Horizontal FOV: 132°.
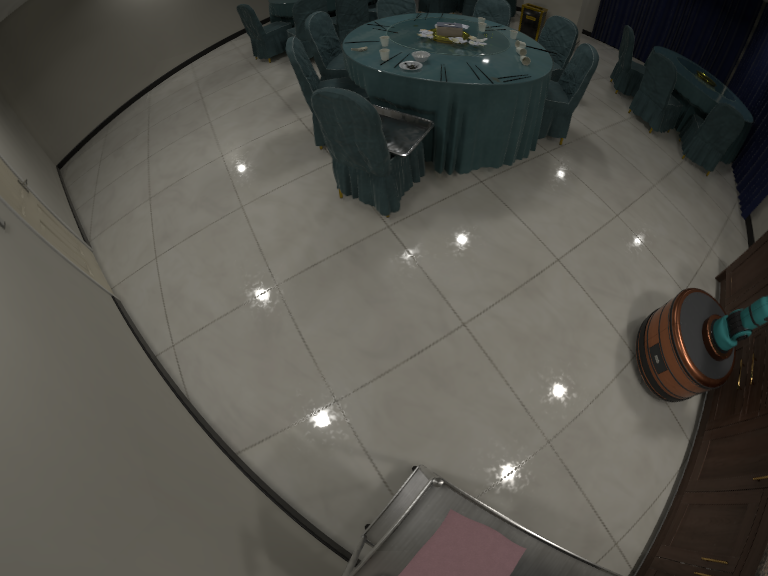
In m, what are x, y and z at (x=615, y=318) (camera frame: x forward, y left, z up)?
(1.743, -1.449, -0.191)

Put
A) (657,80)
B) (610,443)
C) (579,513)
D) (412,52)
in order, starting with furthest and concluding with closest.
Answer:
(657,80) > (412,52) > (610,443) > (579,513)

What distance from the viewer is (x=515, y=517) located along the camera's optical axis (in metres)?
1.295

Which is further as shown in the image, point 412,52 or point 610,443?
point 412,52

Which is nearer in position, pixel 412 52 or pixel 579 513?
pixel 579 513

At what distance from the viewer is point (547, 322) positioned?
5.804ft

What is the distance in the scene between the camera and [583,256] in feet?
6.434

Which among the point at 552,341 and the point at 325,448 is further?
the point at 552,341

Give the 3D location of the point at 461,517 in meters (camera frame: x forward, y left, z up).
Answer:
(0.664, -0.188, -0.556)

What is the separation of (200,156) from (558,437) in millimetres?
3572

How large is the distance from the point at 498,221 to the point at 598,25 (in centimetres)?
559.0

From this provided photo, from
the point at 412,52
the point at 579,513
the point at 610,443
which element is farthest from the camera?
the point at 412,52

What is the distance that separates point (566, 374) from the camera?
161.9 centimetres

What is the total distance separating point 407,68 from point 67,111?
199.29 inches

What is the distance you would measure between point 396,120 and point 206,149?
197.8 cm

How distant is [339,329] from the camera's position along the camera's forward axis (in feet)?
5.986

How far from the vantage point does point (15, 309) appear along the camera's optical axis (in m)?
0.654

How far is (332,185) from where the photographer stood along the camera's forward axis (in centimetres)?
234.6

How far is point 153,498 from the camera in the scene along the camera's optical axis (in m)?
0.665

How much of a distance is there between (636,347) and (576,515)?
3.348 feet

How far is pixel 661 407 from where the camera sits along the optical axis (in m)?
1.448

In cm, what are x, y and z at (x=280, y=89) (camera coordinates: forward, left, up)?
(316.6, 115.7, 222.0)

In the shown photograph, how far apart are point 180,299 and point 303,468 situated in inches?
53.81
